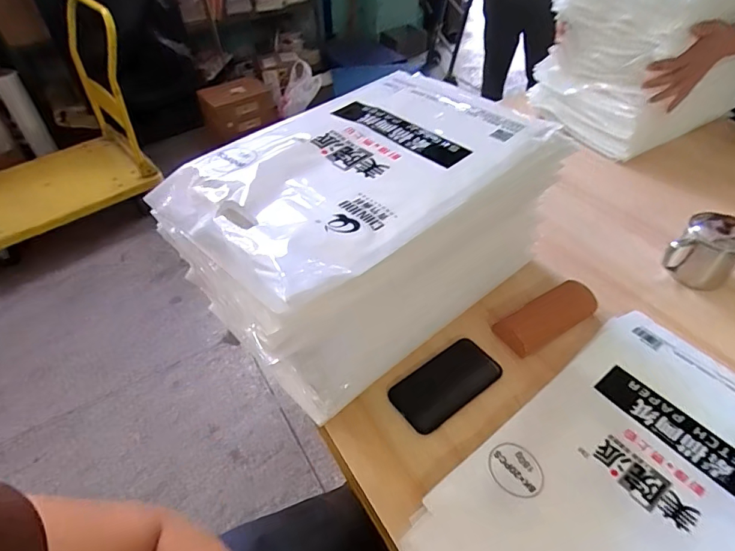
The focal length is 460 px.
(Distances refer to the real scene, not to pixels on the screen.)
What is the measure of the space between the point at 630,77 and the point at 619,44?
69 mm

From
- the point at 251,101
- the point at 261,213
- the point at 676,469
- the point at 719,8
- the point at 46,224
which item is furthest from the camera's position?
the point at 251,101

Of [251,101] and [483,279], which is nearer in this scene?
[483,279]

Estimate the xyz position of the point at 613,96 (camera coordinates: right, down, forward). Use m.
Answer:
(0.513, -0.373, 0.951)

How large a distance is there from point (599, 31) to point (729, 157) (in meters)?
0.39

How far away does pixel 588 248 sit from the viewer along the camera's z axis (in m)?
0.76

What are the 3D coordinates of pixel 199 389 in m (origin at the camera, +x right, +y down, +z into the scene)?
(-0.550, 0.373, 1.494)

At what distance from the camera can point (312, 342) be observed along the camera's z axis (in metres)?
0.44

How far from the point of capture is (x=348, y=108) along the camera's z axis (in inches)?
25.71

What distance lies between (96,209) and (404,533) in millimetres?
1950

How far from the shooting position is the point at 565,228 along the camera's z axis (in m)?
0.77

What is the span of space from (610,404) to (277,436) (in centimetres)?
104.8

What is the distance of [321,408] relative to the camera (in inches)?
21.50

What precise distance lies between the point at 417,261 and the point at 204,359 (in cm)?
127.0

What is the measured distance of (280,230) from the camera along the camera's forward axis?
44.7 centimetres

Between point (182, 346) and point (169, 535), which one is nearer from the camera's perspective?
point (169, 535)

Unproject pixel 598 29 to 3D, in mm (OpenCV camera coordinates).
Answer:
(470, -500, 927)

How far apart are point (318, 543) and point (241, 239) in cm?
37.8

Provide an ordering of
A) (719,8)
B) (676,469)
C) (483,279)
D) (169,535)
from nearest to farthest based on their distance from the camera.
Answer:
(169,535) < (676,469) < (483,279) < (719,8)

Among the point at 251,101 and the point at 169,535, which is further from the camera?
the point at 251,101

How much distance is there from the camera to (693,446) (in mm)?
535

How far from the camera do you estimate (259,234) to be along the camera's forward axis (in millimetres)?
449

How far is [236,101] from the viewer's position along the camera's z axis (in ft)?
8.20
